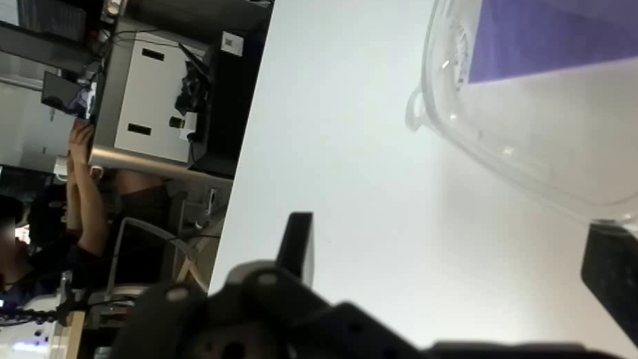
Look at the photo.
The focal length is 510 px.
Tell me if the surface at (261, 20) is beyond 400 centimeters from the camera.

No

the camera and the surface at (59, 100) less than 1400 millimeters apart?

No

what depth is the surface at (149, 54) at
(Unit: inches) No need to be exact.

Approximately 77 inches.

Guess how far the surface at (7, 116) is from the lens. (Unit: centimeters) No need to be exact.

Somewhere near 363 centimeters.

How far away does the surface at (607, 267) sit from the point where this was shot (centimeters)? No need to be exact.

Roughly 14 centimeters.

